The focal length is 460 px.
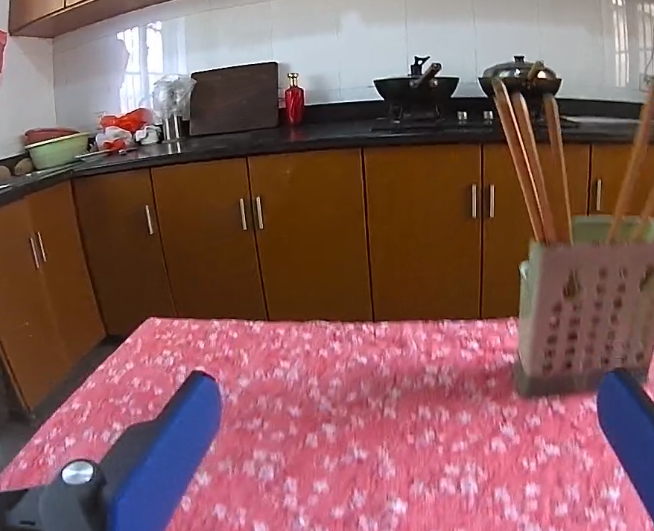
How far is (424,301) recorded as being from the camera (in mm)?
1582

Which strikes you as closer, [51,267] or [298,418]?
[298,418]

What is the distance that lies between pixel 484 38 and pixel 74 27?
2079 mm

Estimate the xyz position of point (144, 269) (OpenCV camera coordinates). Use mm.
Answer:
(-722, 19, 1699)

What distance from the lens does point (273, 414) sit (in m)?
0.388

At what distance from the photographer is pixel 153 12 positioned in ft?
6.236

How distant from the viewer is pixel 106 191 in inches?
63.39

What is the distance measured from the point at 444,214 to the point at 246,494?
4.222 ft

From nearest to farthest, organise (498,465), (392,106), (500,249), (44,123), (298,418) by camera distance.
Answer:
1. (498,465)
2. (298,418)
3. (500,249)
4. (392,106)
5. (44,123)

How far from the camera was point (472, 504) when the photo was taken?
26.7 cm

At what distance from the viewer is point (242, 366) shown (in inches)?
18.39

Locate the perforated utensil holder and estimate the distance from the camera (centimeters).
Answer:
[596, 319], 32.7 centimeters

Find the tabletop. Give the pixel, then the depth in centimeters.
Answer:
(376,508), 27.8 centimeters

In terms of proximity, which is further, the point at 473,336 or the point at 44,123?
the point at 44,123

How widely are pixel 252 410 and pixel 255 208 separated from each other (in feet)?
3.942

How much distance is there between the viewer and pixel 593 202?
1.361 m

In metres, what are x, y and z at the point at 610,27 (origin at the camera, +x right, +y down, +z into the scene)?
(1.262, -1.112, 1.603)

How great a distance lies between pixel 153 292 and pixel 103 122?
0.915m

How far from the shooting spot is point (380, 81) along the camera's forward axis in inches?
61.87
